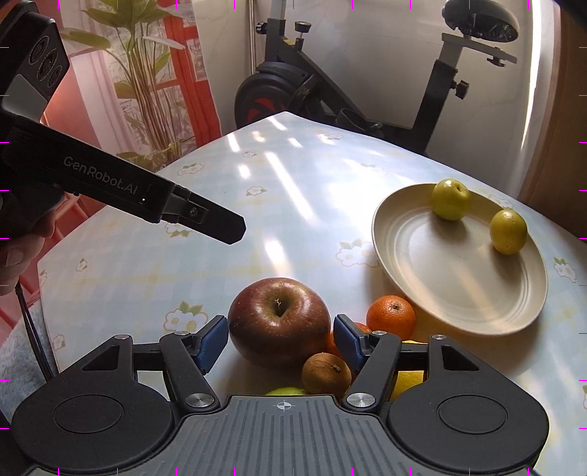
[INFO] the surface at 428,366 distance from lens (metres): 0.068
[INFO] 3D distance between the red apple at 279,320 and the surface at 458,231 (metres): 0.239
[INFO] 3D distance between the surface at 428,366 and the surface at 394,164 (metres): 0.370
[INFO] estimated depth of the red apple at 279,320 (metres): 0.136
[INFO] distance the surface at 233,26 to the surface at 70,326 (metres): 1.338
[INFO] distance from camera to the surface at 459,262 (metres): 0.230
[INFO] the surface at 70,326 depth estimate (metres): 0.231
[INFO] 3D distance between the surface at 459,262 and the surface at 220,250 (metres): 0.246
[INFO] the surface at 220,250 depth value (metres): 0.283
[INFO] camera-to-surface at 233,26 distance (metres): 0.924
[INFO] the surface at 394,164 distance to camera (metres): 0.371
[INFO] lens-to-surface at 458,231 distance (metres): 0.256
